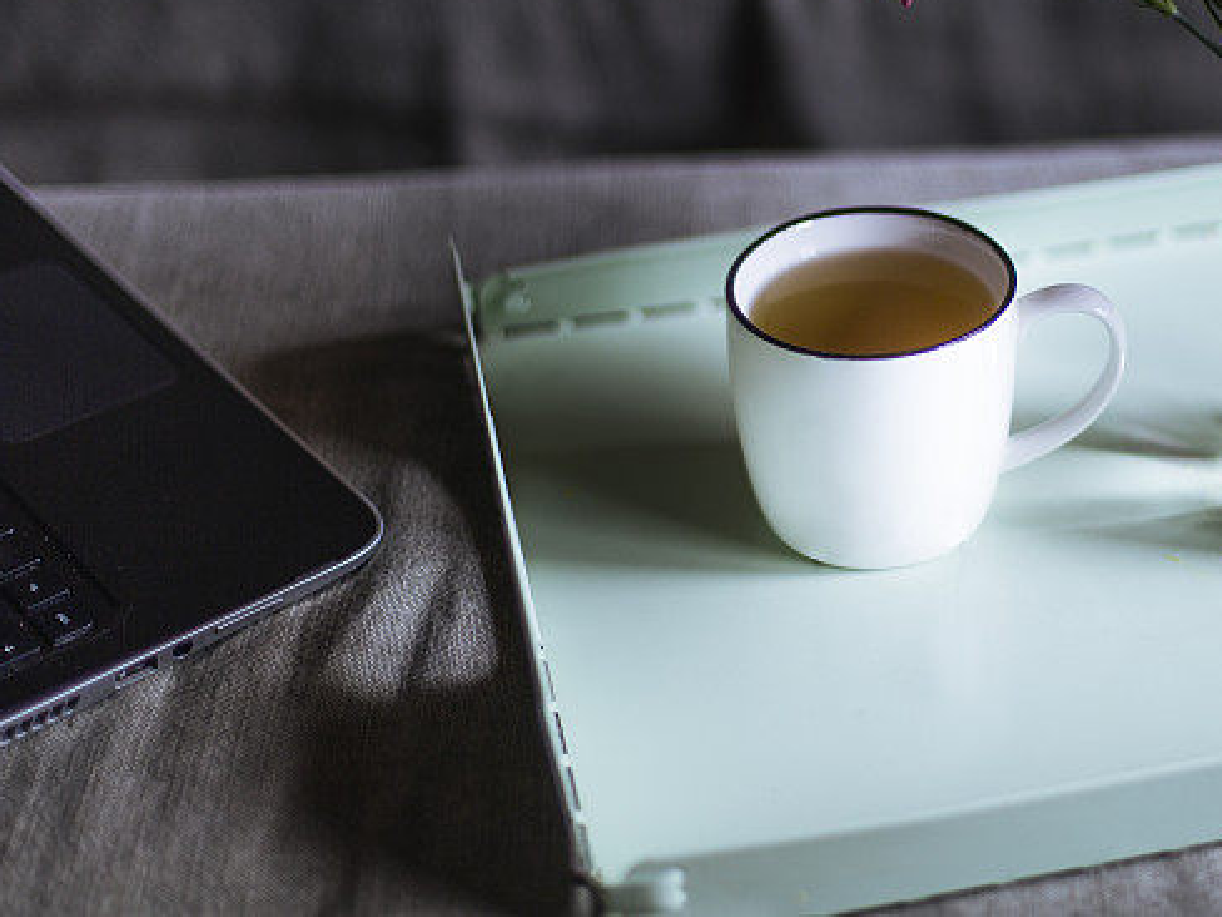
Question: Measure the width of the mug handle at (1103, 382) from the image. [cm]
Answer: approx. 3.4 cm

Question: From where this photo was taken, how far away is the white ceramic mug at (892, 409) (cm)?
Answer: approx. 85.4 cm

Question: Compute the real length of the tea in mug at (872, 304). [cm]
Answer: approx. 7.5 cm

